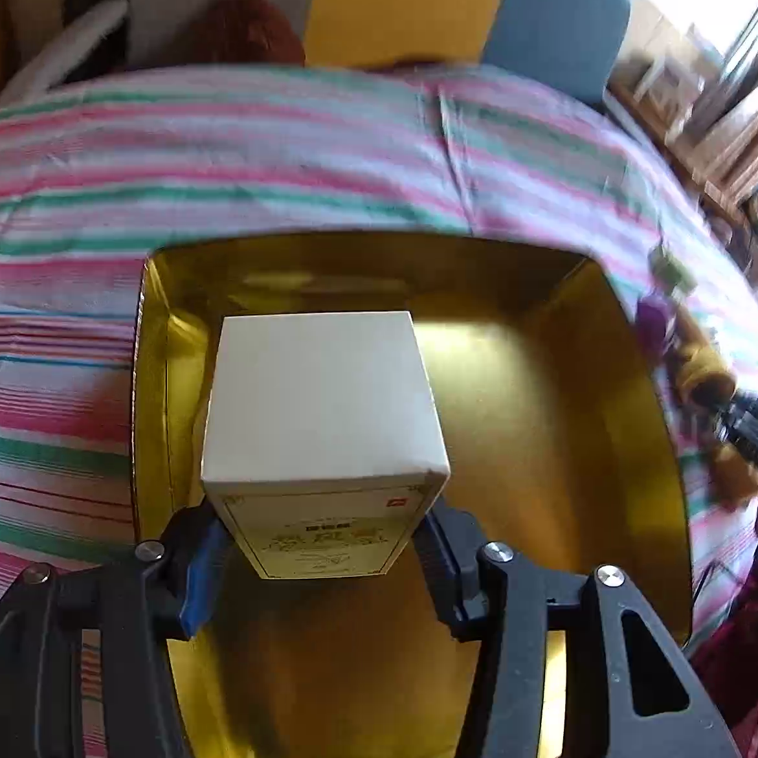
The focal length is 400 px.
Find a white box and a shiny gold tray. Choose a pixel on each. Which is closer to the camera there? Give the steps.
White box: at (322, 452), depth ≈ 7.8 cm
Shiny gold tray: at (563, 461), depth ≈ 21.3 cm
Depths: 7.8 < 21.3
Answer: white box
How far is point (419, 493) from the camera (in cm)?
8.3
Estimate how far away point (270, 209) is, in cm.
24.7
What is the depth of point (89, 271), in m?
0.211
